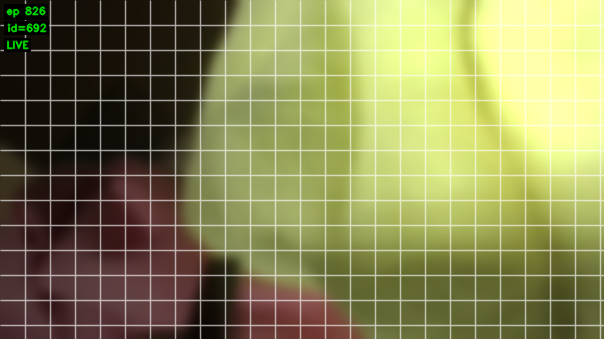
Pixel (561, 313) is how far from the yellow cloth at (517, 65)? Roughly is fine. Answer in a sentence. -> Taking depth into account, the yellow cloth at (517, 65) and pixel (561, 313) are 0.05 meters apart.
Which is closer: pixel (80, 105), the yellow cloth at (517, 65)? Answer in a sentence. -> Of pixel (80, 105) and the yellow cloth at (517, 65), nearest the camera position is the yellow cloth at (517, 65).
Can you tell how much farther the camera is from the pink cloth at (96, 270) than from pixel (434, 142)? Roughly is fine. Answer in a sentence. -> From the camera, the pink cloth at (96, 270) is more distant than pixel (434, 142) by 0.06 meters.
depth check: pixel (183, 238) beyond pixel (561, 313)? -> Yes
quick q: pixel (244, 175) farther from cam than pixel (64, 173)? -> No
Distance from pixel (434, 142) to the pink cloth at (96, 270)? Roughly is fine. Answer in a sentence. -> As the crow flies, the pink cloth at (96, 270) to pixel (434, 142) is 0.10 meters.
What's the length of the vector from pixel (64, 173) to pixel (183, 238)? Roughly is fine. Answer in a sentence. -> The distance of pixel (64, 173) from pixel (183, 238) is about 0.05 meters.
